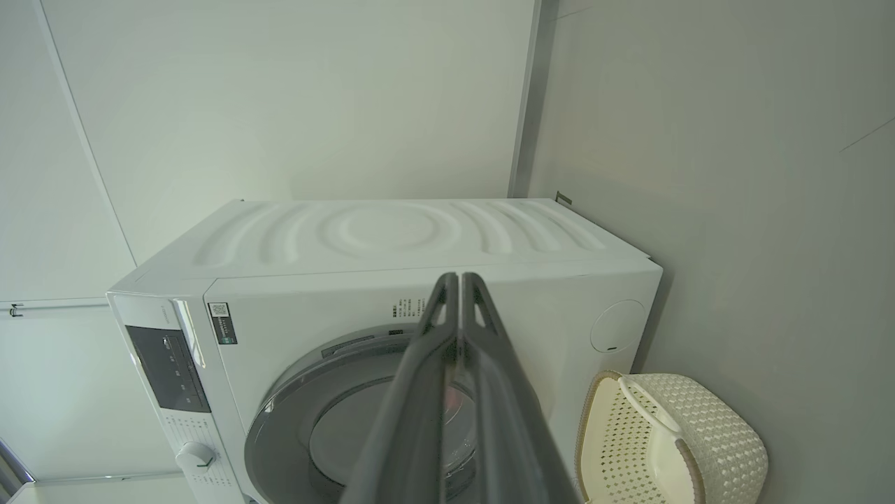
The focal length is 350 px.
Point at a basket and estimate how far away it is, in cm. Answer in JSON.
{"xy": [641, 460], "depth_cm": 57.4}
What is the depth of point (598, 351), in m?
0.55
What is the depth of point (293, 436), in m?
0.51
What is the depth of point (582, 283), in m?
0.49
